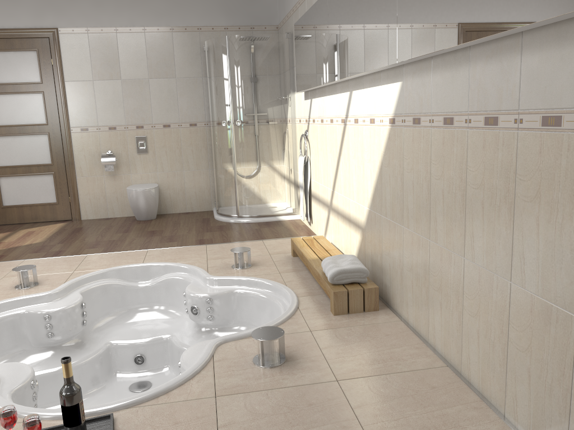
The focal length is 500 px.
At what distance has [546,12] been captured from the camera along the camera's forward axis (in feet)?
4.24

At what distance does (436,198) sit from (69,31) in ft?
15.9

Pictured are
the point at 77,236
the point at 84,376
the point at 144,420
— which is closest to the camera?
the point at 144,420

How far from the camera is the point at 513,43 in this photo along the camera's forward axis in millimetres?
1568

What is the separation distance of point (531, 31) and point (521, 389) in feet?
3.76

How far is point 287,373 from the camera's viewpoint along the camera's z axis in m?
2.13

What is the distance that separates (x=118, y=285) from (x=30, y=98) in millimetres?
3005

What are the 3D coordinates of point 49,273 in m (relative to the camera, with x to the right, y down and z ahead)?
(-1.78, 0.44, 3.74)

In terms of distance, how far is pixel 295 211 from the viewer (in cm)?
533

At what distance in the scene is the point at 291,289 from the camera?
3108 mm

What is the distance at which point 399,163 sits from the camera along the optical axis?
8.34ft

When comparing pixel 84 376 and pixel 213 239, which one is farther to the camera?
pixel 213 239

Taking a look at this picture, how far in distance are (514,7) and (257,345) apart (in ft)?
5.79

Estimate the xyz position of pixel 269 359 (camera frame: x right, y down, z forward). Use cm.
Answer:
(-8, 64, 220)

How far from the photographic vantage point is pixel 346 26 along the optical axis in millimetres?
2965

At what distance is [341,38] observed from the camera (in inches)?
121

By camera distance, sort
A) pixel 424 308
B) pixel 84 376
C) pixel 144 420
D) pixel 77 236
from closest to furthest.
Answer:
pixel 144 420, pixel 424 308, pixel 84 376, pixel 77 236

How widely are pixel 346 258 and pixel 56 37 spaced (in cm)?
432

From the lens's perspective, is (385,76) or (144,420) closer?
(144,420)

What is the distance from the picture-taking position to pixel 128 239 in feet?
15.5

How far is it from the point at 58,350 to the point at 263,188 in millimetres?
2617

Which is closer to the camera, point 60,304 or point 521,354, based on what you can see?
point 521,354

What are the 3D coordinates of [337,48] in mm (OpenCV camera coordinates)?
(325, -1068, 3183)
